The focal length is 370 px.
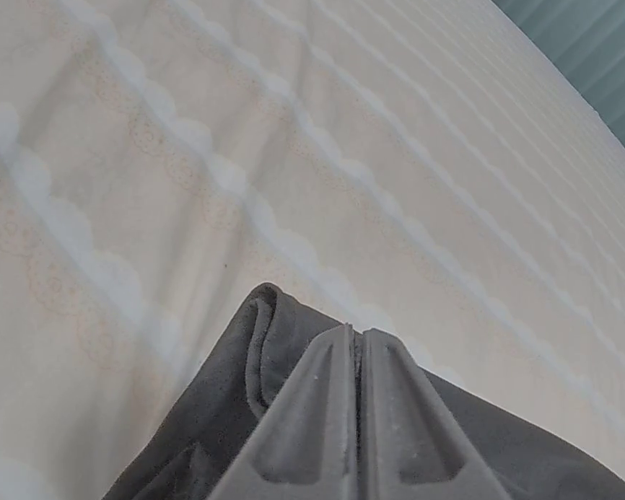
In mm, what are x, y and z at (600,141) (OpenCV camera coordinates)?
(726, -238, 749)

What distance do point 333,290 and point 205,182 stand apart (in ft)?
0.276

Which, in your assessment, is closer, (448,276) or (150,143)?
(150,143)

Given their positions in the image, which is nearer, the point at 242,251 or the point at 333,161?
the point at 242,251

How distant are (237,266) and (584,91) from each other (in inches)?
65.73

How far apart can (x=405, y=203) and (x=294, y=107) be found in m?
0.102

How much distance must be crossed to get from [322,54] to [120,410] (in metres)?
0.277

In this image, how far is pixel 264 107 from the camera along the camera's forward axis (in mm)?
223

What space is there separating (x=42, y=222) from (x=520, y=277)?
0.320 m

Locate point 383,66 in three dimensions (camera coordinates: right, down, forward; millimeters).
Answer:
(67, -174, 323)

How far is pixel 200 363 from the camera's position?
0.151 m

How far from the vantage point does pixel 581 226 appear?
408 millimetres

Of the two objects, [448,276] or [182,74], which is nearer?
[182,74]

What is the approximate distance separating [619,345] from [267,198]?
0.403 metres

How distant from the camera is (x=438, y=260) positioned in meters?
0.247

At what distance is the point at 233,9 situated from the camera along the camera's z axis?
0.248 m

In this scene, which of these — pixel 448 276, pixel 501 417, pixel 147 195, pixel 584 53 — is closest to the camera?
pixel 147 195

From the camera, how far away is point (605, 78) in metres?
1.125

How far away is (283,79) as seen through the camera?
0.242 m

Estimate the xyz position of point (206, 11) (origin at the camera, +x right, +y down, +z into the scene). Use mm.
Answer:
(-83, -168, 232)

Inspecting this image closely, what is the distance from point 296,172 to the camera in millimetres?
217

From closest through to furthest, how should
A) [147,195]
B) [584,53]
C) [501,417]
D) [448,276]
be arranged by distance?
[147,195]
[501,417]
[448,276]
[584,53]

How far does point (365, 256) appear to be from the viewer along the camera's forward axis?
0.710 feet
